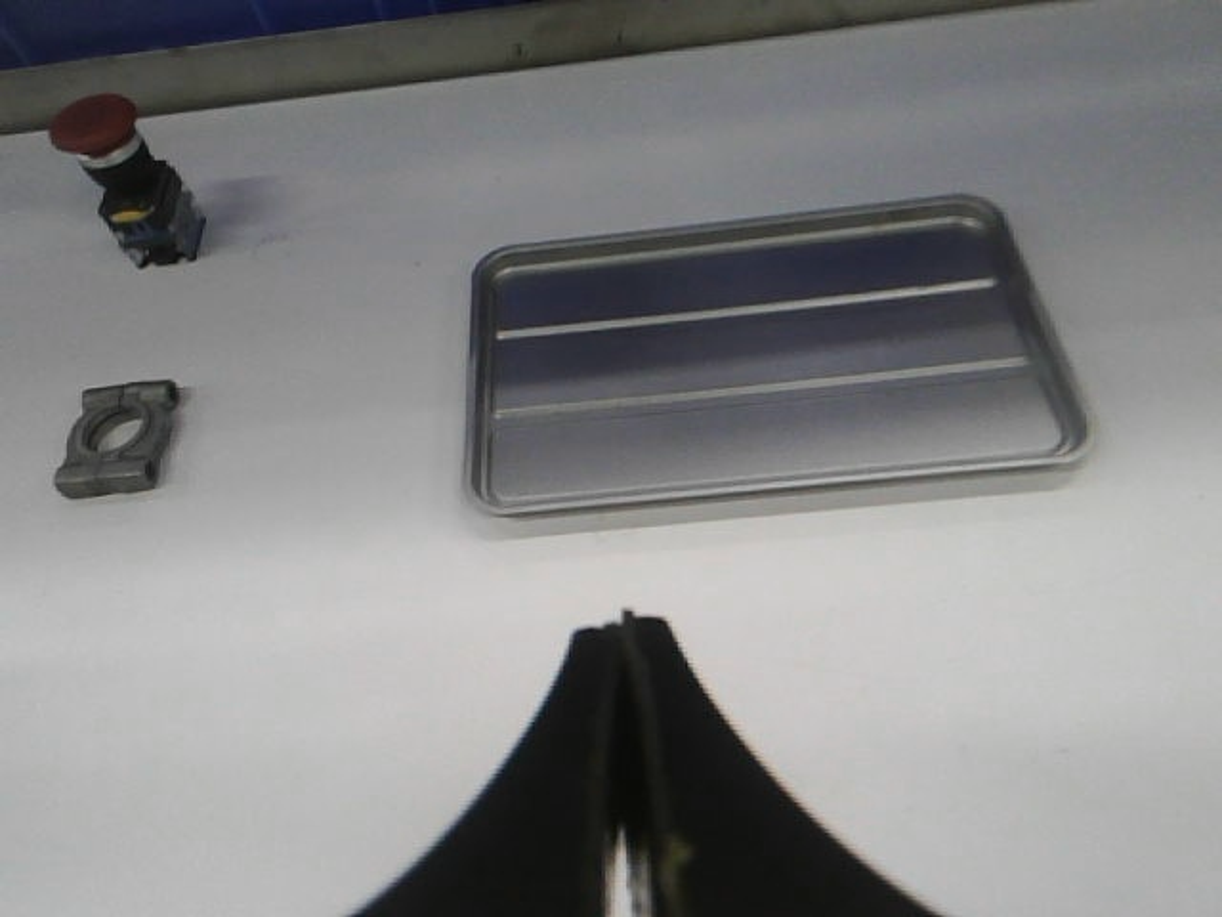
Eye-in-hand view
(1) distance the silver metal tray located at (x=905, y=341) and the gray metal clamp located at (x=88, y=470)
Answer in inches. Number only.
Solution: 13.3
